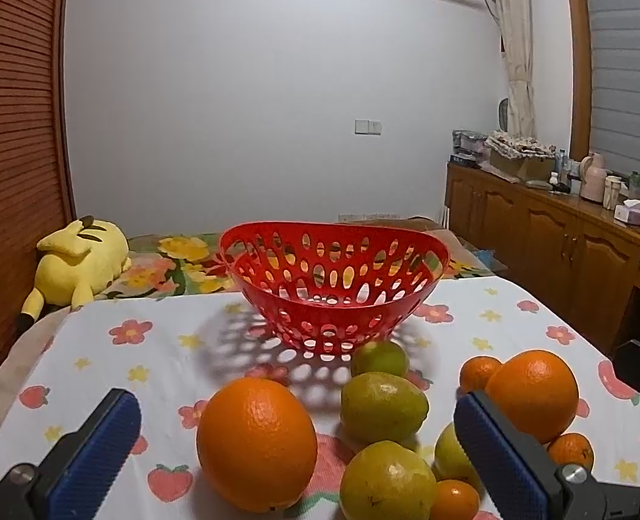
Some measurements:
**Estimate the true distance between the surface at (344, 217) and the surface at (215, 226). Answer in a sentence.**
It's about 0.82 m.

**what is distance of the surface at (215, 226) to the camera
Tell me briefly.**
Estimated at 2.25 m.

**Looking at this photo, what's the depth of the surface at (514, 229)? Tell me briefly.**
1.79 m.

